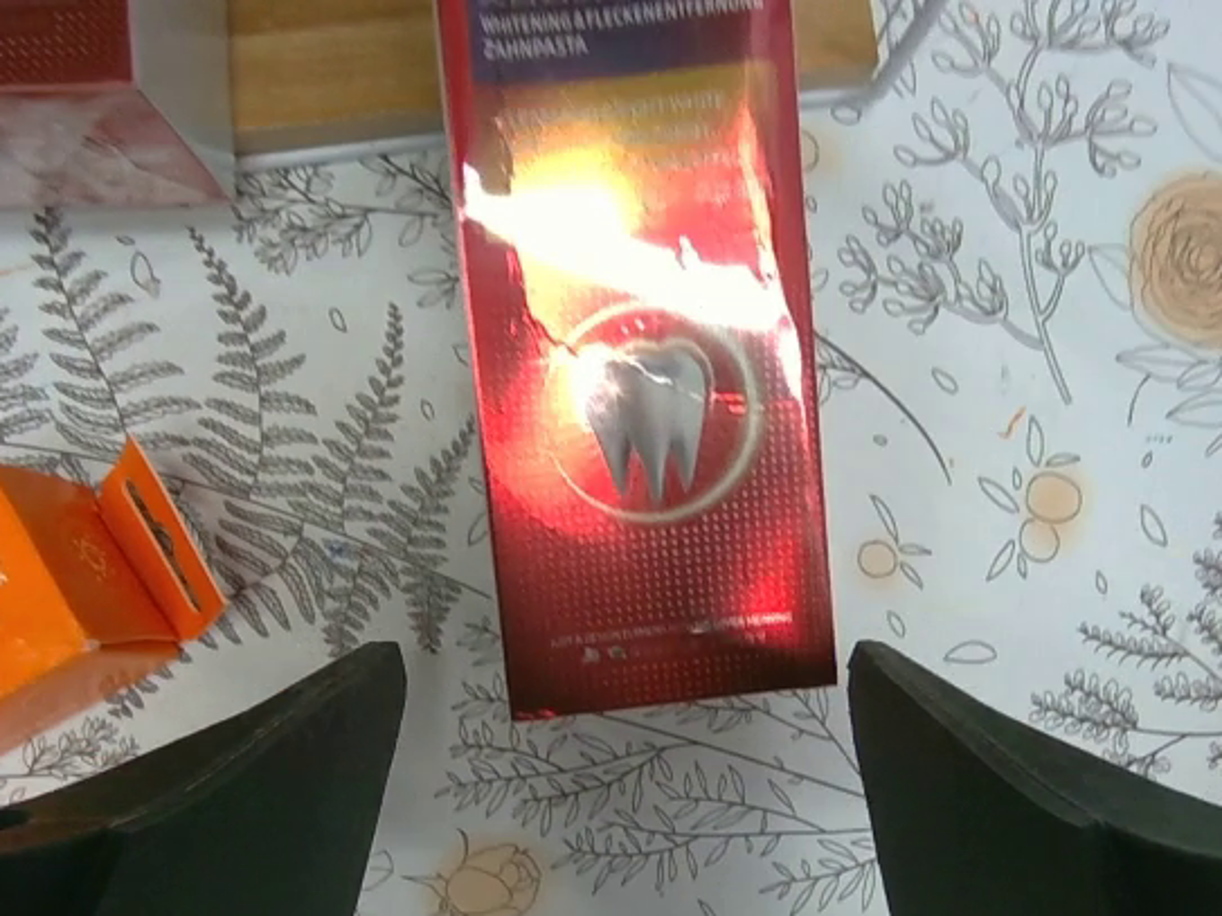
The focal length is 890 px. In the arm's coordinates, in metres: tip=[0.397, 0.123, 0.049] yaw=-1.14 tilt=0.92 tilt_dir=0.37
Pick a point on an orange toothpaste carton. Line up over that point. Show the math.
Orange toothpaste carton: at (57, 590)
Spot straight below the gripper: (622, 663)
Gap right in the image ≈ -0.093 m
Gap up in the image ≈ 0.012 m
Image right, in the arm's axes = (cos(yaw), sin(yaw)) = (cos(-1.14), sin(-1.14)) = (0.418, -0.909)
Image up, in the arm's axes = (-sin(yaw), cos(yaw)) = (0.909, 0.418)
Move = gap right · image right + gap up · image up = -0.093 · (0.418, -0.909) + 0.012 · (0.909, 0.418) = (-0.028, 0.090) m
New position = tip + move = (0.397, 0.123) + (-0.028, 0.090) = (0.369, 0.213) m
Distance to move = √((-0.028)² + 0.090²) = 0.094 m
Lined up before the move (within 0.02 m)? 0.094 ≥ 0.02, so no
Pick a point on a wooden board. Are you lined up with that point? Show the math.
Wooden board: at (331, 73)
Spot straight below the gripper: (622, 663)
Gap right in the image ≈ -0.054 m
Gap up in the image ≈ 0.112 m
Image right, in the arm's axes = (cos(yaw), sin(yaw)) = (cos(-1.14), sin(-1.14)) = (0.418, -0.909)
Image up, in the arm's axes = (-sin(yaw), cos(yaw)) = (0.909, 0.418)
Move = gap right · image right + gap up · image up = -0.054 · (0.418, -0.909) + 0.112 · (0.909, 0.418) = (0.079, 0.096) m
New position = tip + move = (0.397, 0.123) + (0.079, 0.096) = (0.476, 0.219) m
Distance to move = √(0.079² + 0.096²) = 0.124 m
Lined up (within 0.02 m)? 0.124 ≥ 0.02, so no
